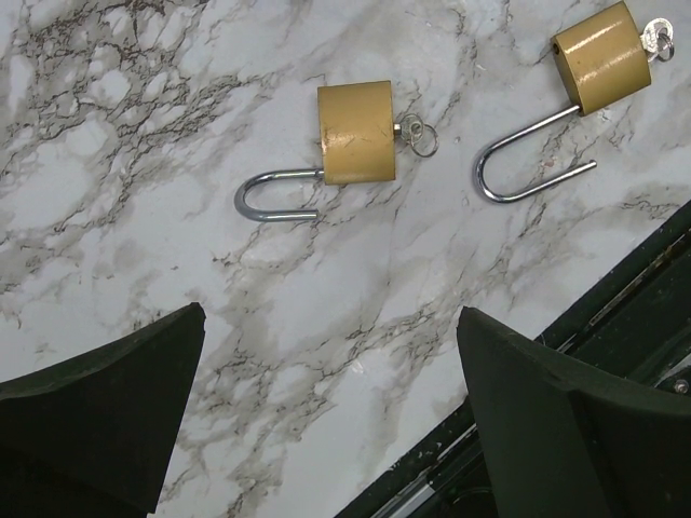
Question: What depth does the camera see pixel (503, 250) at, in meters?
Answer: Pixel (503, 250) sits about 0.314m away.

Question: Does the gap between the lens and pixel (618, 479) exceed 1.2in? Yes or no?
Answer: yes

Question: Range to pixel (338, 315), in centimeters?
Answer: Its depth is about 33.0cm.

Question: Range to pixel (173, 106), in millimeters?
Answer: Roughly 308mm from the viewpoint.

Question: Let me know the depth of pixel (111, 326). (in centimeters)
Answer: About 34.2cm from the camera.

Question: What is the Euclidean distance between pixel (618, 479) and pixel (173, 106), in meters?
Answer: They're about 0.333m apart.

